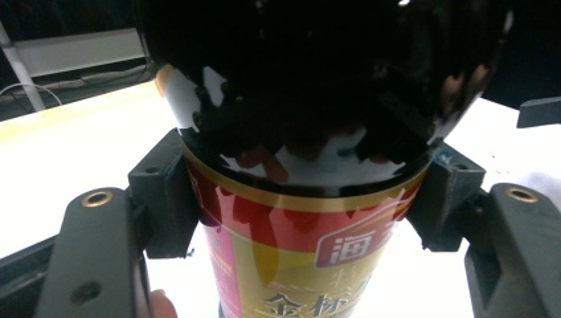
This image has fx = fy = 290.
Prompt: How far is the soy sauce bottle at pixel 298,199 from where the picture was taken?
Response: 0.065 metres

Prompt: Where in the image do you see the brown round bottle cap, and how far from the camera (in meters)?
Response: I can't see the brown round bottle cap here.

